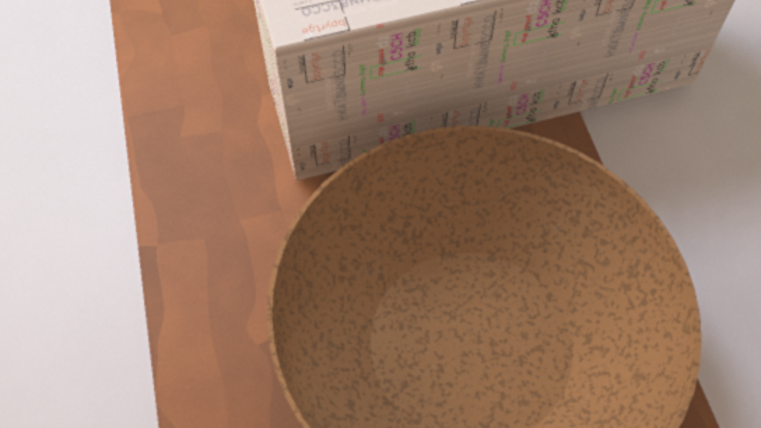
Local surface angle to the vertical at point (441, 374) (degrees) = 90 degrees
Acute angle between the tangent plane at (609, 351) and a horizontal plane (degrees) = 39 degrees
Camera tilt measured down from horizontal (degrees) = 61 degrees
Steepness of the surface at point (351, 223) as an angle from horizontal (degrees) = 48 degrees
